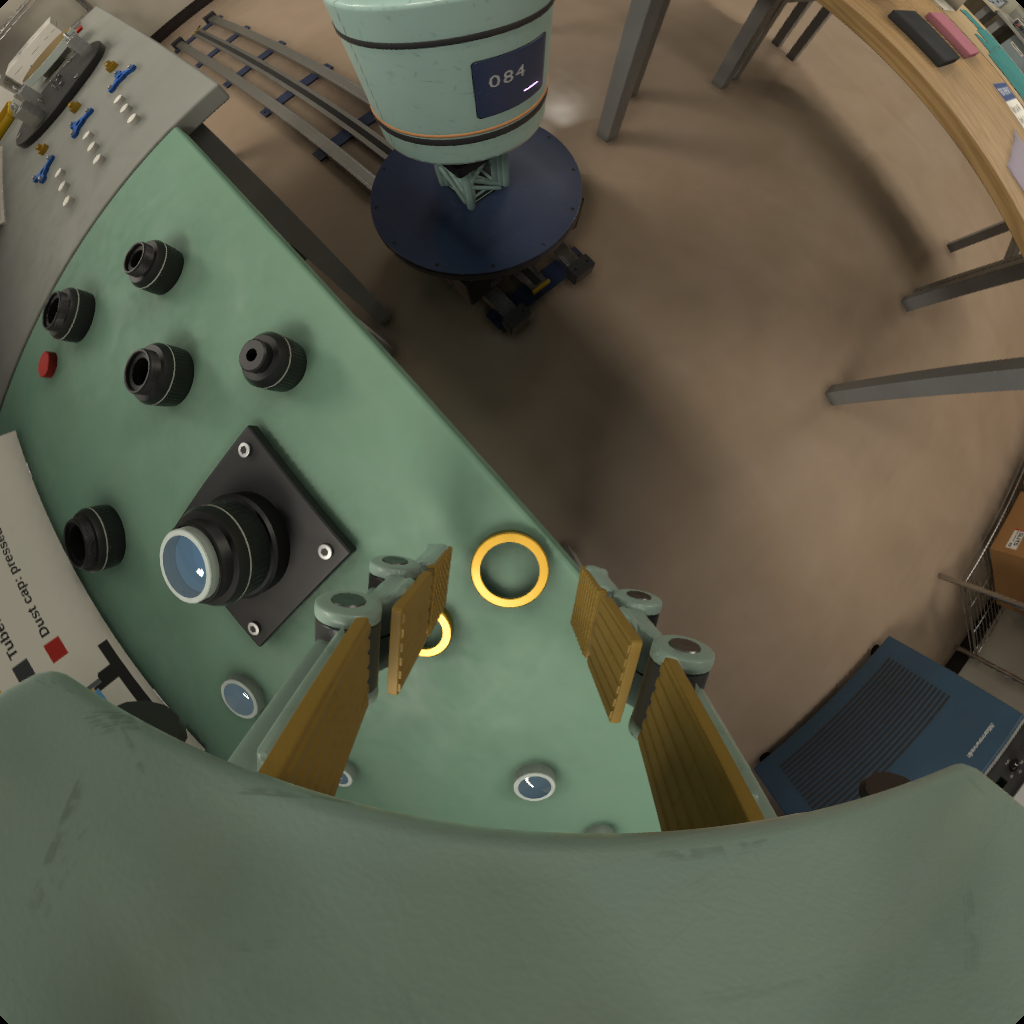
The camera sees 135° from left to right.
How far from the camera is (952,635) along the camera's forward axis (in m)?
1.21

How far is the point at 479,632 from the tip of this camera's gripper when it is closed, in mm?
84

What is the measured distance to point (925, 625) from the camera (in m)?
1.20

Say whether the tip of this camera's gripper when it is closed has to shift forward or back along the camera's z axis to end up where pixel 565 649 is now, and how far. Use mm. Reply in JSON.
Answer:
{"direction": "forward", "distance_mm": 74}

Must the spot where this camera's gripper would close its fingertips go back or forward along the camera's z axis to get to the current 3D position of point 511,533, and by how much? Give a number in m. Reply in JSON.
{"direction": "forward", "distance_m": 0.054}

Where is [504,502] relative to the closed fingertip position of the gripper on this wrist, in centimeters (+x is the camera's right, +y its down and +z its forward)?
(-0.5, -4.7, 6.1)

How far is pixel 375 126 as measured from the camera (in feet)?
3.20

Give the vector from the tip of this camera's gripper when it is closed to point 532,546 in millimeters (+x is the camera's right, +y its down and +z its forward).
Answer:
(12, -21, 55)

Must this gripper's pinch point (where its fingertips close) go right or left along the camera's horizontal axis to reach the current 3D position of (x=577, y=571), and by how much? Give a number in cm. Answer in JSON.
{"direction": "right", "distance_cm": 4.0}

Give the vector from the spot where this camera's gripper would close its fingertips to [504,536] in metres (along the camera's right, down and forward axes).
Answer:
(-0.005, -0.027, 0.054)

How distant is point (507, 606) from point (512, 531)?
0.04 metres

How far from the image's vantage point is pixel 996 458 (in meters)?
1.09

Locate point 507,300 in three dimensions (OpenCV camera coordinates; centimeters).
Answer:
(-1.2, -54.8, 103.1)

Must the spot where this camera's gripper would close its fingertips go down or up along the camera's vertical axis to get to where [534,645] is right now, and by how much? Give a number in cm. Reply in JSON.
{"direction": "down", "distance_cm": 4.5}

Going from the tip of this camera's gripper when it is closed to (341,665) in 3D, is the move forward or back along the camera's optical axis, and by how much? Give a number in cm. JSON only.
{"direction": "back", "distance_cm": 10.8}

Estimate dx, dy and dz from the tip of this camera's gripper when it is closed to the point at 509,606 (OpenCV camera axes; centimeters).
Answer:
(-0.2, 1.5, 6.0)

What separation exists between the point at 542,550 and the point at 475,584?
0.146 ft

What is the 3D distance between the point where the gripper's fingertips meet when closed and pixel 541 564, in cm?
5.9

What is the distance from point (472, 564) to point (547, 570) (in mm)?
44

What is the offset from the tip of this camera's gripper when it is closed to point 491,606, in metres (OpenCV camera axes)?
(-0.013, 0.018, 0.070)
